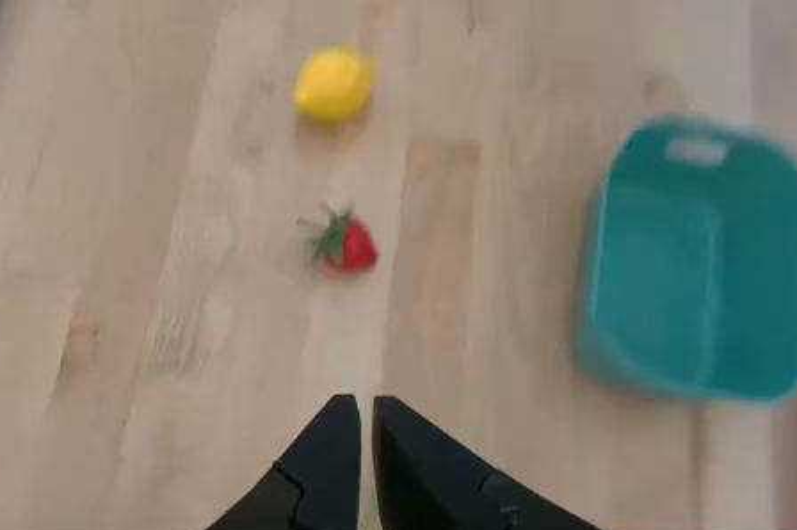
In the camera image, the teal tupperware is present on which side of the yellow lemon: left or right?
right
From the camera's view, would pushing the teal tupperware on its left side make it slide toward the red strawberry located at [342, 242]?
no
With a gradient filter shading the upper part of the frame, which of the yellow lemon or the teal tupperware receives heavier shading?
the yellow lemon
